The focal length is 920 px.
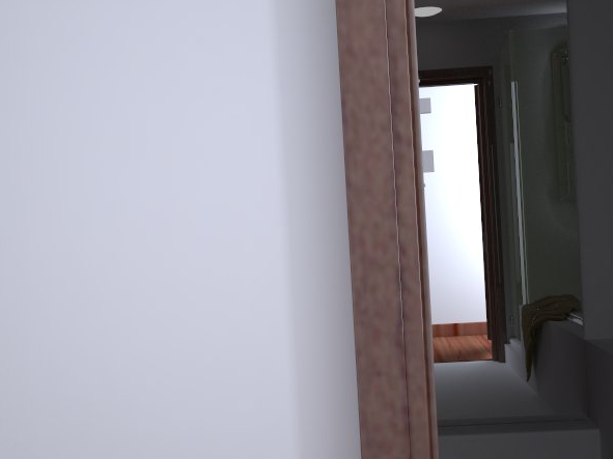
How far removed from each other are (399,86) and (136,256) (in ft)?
1.25

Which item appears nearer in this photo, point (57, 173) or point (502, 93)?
point (57, 173)

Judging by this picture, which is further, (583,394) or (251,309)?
(583,394)

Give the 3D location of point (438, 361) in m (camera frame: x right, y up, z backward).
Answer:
(0.54, -0.53, -3.71)

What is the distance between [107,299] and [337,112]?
36 centimetres

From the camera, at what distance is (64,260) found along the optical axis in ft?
3.75

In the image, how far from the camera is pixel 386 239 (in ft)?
3.47

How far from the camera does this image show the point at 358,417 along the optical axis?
111 centimetres

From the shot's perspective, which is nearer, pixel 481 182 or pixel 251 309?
pixel 251 309

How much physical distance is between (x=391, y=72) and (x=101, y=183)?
1.25 ft

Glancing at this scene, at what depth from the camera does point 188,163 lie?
113 centimetres

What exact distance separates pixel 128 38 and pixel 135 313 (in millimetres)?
337

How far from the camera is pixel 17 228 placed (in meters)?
1.15

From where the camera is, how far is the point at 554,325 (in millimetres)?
3675

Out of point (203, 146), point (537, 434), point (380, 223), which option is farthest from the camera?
point (537, 434)

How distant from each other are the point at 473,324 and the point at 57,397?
2747 mm

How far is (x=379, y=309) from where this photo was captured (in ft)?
3.48

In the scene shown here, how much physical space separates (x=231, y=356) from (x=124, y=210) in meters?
0.22

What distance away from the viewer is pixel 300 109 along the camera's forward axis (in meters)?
1.12

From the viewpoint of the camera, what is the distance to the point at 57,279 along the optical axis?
1143mm

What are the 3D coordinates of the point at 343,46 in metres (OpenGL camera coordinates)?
(0.04, 0.21, -1.06)

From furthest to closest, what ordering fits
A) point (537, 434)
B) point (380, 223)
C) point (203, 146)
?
point (537, 434)
point (203, 146)
point (380, 223)

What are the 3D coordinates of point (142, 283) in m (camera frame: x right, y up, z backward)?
(-0.20, -0.07, -1.13)
